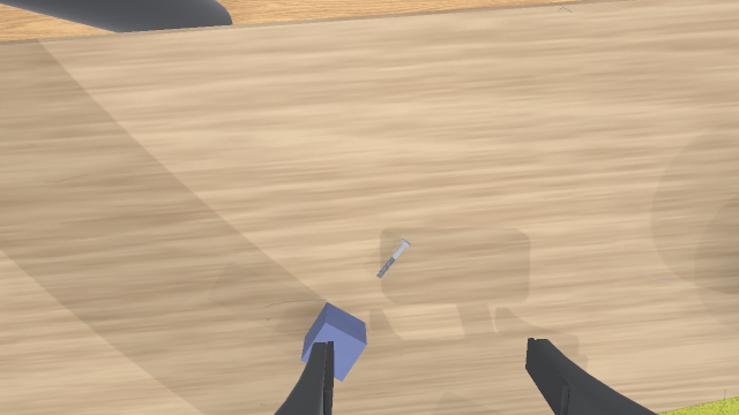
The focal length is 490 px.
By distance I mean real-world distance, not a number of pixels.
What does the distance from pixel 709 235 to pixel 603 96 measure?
10.1cm

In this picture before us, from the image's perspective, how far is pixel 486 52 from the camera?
0.242 meters

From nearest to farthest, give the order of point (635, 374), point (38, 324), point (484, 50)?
point (484, 50), point (38, 324), point (635, 374)

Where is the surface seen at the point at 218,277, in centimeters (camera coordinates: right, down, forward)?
(-8.0, 3.7, 26.2)

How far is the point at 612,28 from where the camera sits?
9.52 inches

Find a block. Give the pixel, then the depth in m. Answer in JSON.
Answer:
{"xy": [342, 334], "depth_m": 0.247}

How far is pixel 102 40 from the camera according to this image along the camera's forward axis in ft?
0.762

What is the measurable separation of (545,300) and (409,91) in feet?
0.452

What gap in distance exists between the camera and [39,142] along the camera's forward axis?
0.793 ft

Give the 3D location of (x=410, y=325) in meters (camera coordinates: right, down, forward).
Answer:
(0.023, 0.066, 0.274)

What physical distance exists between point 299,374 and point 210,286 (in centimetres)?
7.0

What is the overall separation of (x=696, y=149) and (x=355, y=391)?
0.227 meters

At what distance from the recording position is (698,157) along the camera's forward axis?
25.9 centimetres

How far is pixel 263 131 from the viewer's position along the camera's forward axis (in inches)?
9.66

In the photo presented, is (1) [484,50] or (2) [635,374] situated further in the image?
(2) [635,374]

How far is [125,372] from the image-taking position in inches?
10.72

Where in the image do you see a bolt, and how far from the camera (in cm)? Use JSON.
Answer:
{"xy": [394, 257], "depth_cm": 26.0}

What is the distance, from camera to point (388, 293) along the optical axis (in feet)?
0.882

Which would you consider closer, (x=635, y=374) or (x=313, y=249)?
(x=313, y=249)
